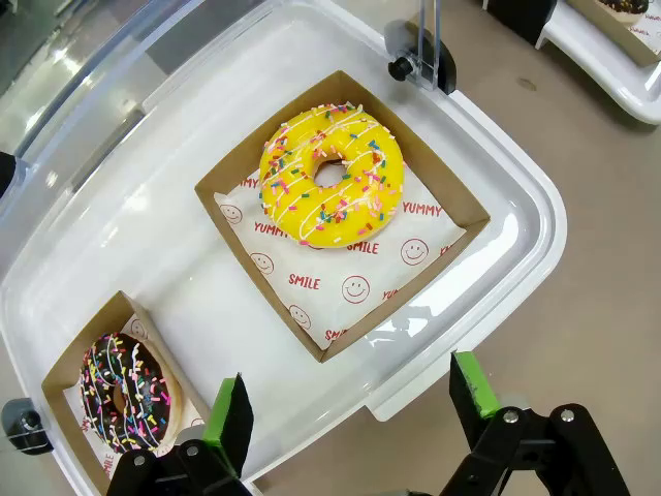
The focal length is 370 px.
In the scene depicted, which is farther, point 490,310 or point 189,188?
point 189,188

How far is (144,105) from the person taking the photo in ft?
0.903

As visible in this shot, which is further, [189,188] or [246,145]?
[189,188]

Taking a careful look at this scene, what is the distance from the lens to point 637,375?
0.198 m

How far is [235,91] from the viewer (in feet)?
0.921

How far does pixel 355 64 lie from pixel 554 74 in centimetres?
16.4

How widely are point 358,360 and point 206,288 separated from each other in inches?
4.69

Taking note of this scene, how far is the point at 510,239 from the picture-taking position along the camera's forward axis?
224 millimetres

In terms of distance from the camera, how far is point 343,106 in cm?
22.7

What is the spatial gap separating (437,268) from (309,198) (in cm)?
8.7

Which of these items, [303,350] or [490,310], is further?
[303,350]

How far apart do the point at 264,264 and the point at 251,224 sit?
0.097ft

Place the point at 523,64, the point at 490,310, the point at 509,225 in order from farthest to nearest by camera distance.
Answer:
the point at 523,64, the point at 509,225, the point at 490,310

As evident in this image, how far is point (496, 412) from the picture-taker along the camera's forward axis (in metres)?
0.092

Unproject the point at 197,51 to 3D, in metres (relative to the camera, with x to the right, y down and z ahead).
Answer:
(-0.113, -0.172, 0.273)

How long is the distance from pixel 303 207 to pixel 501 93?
0.579 ft

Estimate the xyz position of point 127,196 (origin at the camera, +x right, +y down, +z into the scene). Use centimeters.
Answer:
(-17.2, -4.8, 28.5)

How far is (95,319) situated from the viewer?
24.2 cm

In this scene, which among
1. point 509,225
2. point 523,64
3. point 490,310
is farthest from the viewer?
point 523,64

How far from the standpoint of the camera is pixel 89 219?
0.290m

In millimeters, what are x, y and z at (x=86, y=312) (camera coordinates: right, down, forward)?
(-215, 52, 279)

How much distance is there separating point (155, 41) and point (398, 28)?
19.3cm

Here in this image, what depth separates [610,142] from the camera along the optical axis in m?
0.226
